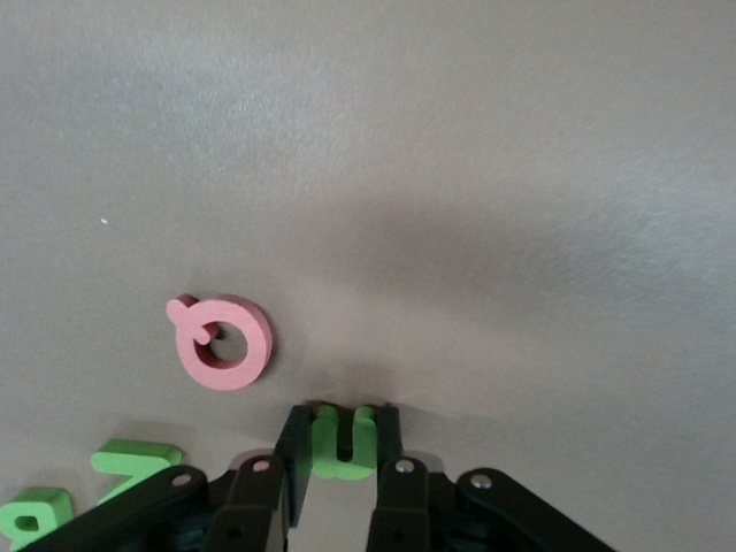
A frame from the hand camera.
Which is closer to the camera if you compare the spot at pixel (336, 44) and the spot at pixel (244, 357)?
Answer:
spot at pixel (336, 44)
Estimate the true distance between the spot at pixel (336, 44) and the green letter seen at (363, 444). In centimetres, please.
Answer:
13.1
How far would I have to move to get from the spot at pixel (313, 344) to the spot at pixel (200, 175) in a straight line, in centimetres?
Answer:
6.9
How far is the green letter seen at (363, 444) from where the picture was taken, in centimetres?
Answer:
15.4
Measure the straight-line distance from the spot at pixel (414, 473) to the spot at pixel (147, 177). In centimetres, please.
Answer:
12.6
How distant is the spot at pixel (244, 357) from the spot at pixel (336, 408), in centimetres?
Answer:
3.8
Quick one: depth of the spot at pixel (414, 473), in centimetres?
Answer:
11.5
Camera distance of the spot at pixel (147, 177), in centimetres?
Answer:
14.9
